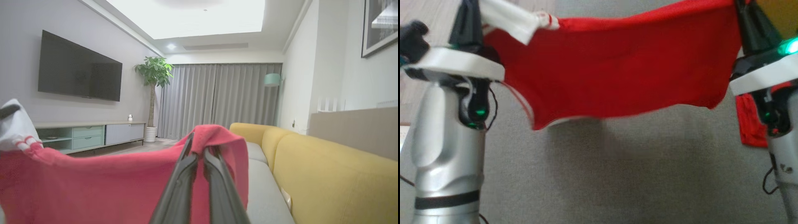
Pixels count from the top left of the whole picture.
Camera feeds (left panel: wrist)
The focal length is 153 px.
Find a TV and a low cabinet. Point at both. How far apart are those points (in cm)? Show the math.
TV: at (79, 68), depth ≈ 208.6 cm
Low cabinet: at (90, 134), depth ≈ 210.9 cm
Difference across the image ≈ 92.8 cm
Depth difference = 210.9 - 208.6 = 2.3 cm
Straight-line distance = √(difference across the image² + depth difference²) = √(92.8² + 2.3²) = 92.8 cm
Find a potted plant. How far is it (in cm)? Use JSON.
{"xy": [153, 71], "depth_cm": 331.7}
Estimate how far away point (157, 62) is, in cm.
343.1
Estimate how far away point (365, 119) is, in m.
0.795
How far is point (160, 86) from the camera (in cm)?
415.0
